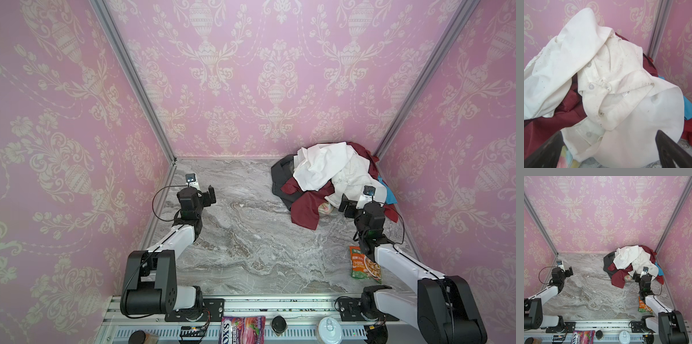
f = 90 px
What left-right and up-down translation of the end effector aligns it with the cloth near <566, 158>, leaving depth alone?
(A) left: 7.5cm, down: 10.9cm
(B) right: 7.5cm, up: 10.9cm
(C) right: 7.5cm, down: 10.9cm
(D) left: 7.5cm, up: 10.9cm
-> A
Report fingertip-to-white shirt near <604, 73> range.
(A) 20.8cm
(B) 14.5cm
(C) 29.8cm
-> B
How far is the cloth near <566, 158> beyond where the jaws currently end, along the gripper axis?
(A) 10.9cm
(B) 6.1cm
(C) 3.4cm
(D) 1.9cm
-> C
